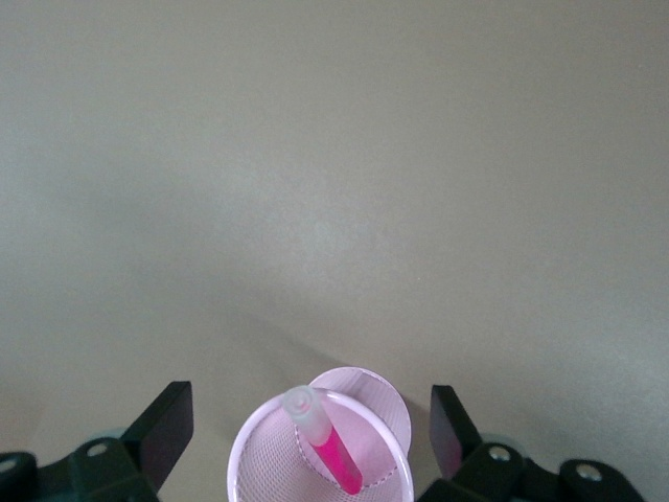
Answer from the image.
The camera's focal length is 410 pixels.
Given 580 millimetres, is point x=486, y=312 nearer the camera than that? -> yes
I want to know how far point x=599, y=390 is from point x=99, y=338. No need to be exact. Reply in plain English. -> About 370 millimetres apart.
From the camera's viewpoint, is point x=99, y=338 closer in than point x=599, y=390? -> no
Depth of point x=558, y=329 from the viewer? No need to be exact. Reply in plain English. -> I'd estimate 260 millimetres.
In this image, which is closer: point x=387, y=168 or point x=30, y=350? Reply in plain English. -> Looks like point x=387, y=168.
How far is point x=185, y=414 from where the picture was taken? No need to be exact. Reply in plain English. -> The camera is 145 millimetres from point x=185, y=414.
